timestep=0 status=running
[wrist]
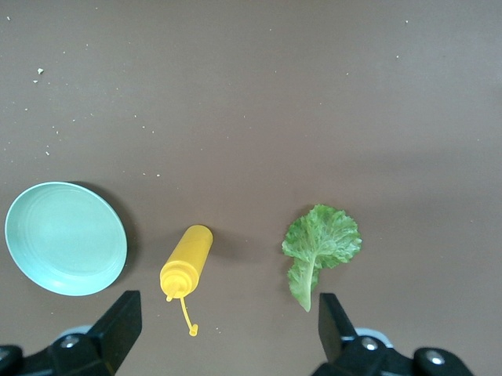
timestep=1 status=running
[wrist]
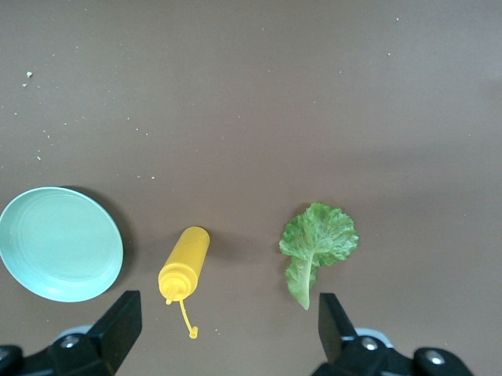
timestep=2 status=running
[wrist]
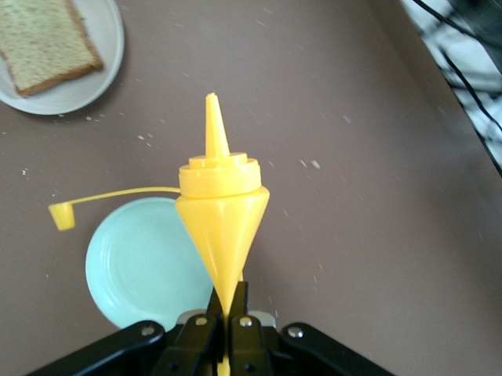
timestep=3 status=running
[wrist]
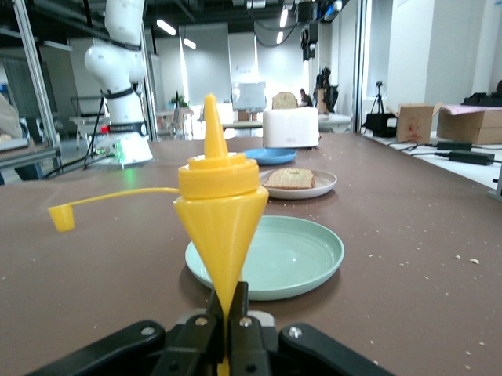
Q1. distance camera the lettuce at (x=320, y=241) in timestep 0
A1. Along the camera's viewing axis, the lettuce at (x=320, y=241) in timestep 0 is 0.479 meters out.

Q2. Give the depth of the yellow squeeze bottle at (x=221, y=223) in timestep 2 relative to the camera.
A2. The camera is separated from the yellow squeeze bottle at (x=221, y=223) in timestep 2 by 0.134 meters.

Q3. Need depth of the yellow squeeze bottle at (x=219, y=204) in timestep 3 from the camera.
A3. From where the picture was taken, the yellow squeeze bottle at (x=219, y=204) in timestep 3 is about 0.130 meters away.

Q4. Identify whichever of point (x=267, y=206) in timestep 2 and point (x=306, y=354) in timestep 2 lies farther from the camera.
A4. Ranking point (x=267, y=206) in timestep 2 and point (x=306, y=354) in timestep 2 by depth, the farther comes out as point (x=267, y=206) in timestep 2.

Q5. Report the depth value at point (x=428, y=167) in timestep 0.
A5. The estimated depth of point (x=428, y=167) in timestep 0 from the camera is 0.462 meters.

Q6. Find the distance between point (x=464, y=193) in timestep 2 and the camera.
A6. The camera sees point (x=464, y=193) in timestep 2 at a depth of 0.447 meters.

